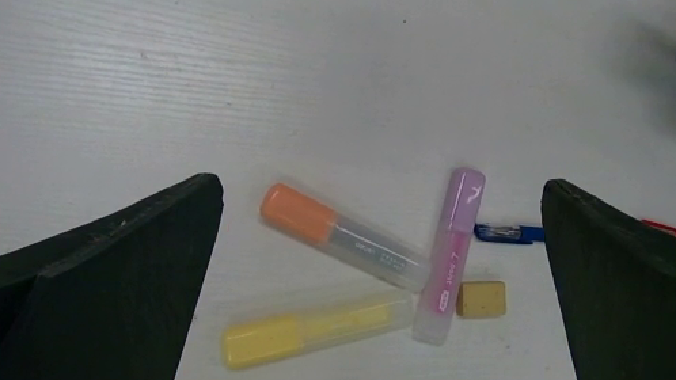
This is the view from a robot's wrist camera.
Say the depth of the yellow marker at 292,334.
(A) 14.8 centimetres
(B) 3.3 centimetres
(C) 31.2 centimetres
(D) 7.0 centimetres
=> (C)
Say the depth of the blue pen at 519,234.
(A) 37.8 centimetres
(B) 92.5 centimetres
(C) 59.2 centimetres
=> (A)
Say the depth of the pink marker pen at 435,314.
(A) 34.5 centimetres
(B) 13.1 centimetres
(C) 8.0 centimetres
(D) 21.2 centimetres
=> (A)
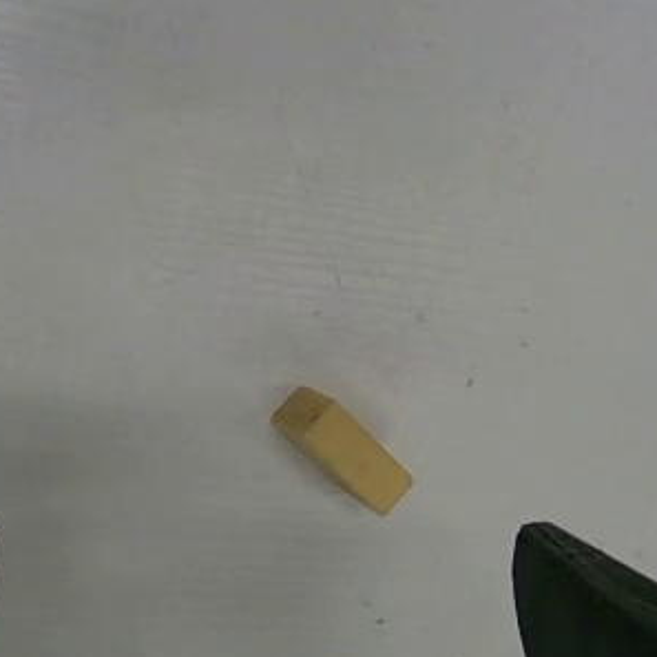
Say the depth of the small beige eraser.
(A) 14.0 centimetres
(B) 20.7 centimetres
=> (B)
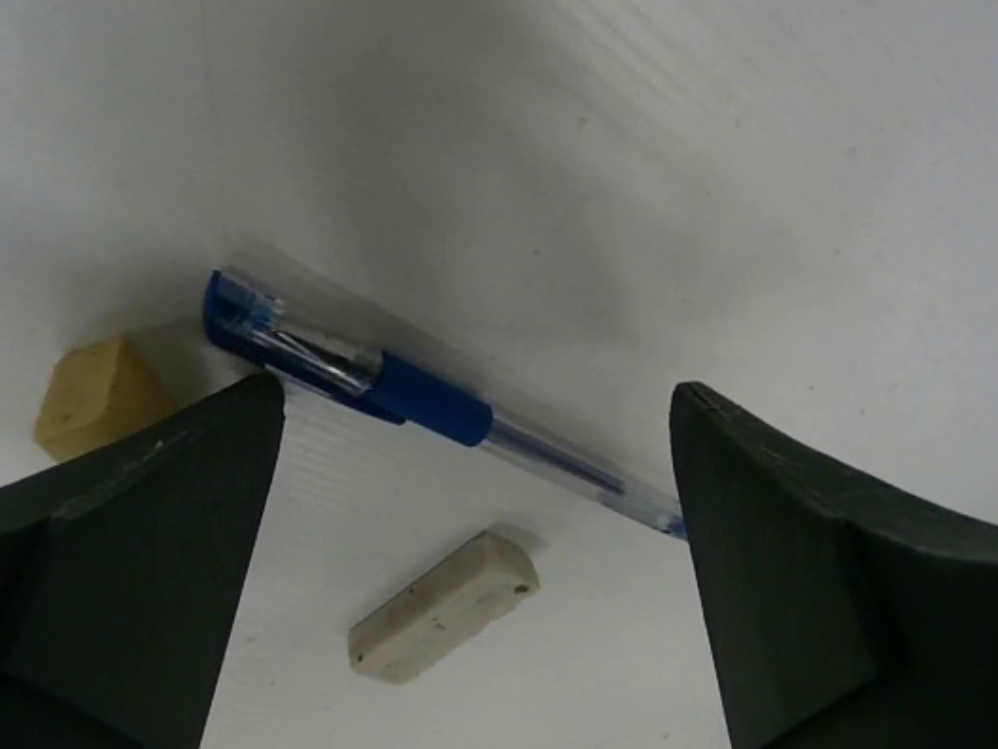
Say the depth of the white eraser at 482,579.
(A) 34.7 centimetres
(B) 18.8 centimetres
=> (B)
